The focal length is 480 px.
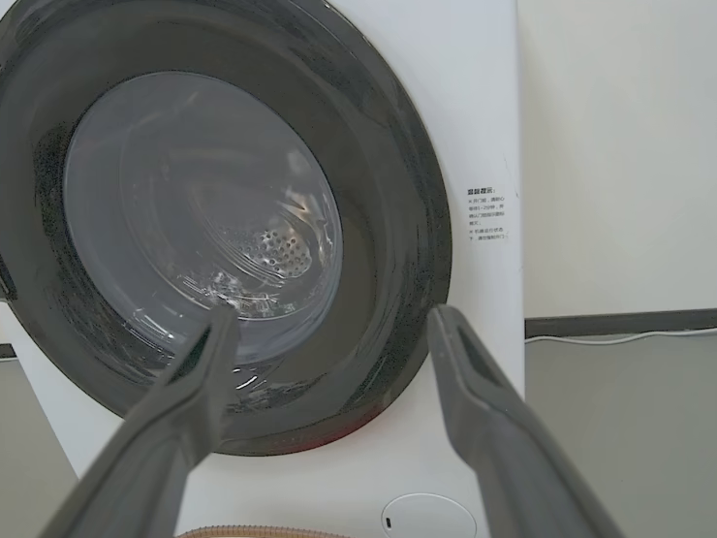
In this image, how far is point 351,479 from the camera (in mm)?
549

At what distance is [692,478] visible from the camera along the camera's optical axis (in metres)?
0.69

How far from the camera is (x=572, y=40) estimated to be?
698mm

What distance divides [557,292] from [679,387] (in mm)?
239

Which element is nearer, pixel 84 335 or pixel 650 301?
pixel 84 335

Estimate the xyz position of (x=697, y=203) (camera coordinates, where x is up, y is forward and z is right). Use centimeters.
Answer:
(10.8, 79.9, 55.3)

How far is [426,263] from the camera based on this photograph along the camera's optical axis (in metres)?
0.38

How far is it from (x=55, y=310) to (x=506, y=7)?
1.695 ft

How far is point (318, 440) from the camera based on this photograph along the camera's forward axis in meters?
0.47

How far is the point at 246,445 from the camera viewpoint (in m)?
0.50

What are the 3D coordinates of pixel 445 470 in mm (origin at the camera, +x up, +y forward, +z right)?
(-214, 524, 90)

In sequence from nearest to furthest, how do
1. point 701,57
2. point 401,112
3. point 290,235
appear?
point 401,112, point 290,235, point 701,57

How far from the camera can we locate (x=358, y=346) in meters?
0.43

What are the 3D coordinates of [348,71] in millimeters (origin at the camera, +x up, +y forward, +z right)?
(139, 326, -8)

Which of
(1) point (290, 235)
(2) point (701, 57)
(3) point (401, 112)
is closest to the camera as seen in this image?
(3) point (401, 112)

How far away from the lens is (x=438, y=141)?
37.4cm

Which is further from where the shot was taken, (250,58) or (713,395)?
(713,395)

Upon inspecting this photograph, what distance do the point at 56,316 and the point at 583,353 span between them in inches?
34.05

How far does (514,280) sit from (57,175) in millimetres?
443

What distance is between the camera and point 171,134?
1.364 feet

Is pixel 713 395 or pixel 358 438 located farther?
pixel 713 395

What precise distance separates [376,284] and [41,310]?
370 millimetres

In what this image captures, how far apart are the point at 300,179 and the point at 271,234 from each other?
0.234 ft
